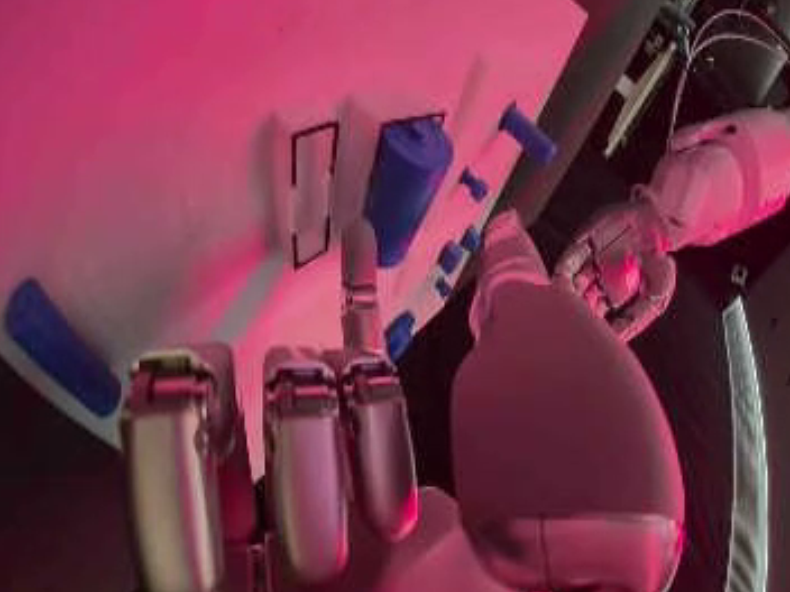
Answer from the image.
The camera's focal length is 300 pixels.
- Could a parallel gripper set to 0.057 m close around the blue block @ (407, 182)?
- Yes
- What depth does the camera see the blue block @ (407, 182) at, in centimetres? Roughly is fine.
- The blue block @ (407, 182) sits about 11 cm away.
